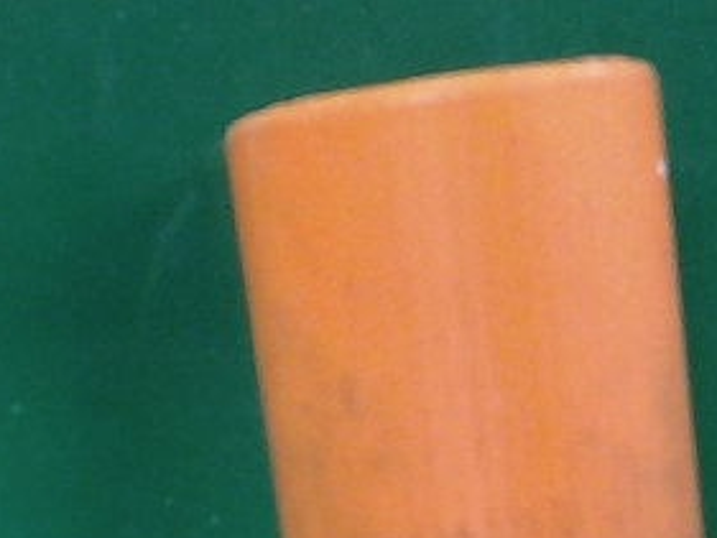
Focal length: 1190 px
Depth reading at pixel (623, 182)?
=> 12.9 centimetres.
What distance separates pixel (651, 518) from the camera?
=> 13.0 centimetres.
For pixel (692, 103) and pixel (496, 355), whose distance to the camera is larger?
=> Pixel (692, 103).
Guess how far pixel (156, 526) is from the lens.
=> 14.9 centimetres.
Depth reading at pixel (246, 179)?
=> 13.7 centimetres.
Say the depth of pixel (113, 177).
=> 14.6 centimetres.
